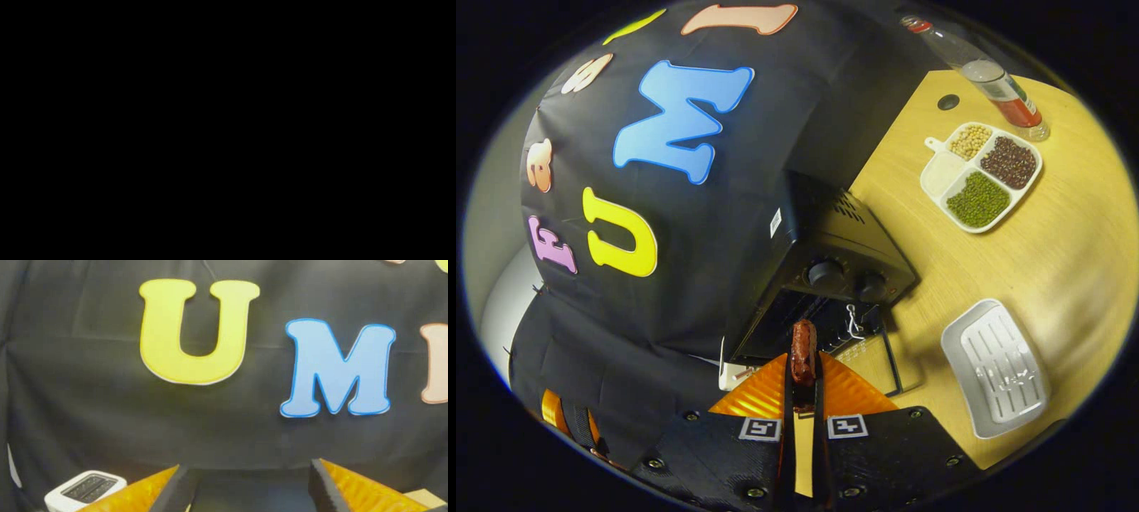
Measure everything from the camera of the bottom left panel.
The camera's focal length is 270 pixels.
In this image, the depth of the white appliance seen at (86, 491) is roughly 20.6 in.
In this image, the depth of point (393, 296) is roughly 26.8 in.
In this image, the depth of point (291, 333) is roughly 27.7 in.
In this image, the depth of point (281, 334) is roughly 27.9 in.
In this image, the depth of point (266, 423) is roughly 28.6 in.
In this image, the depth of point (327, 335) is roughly 27.6 in.
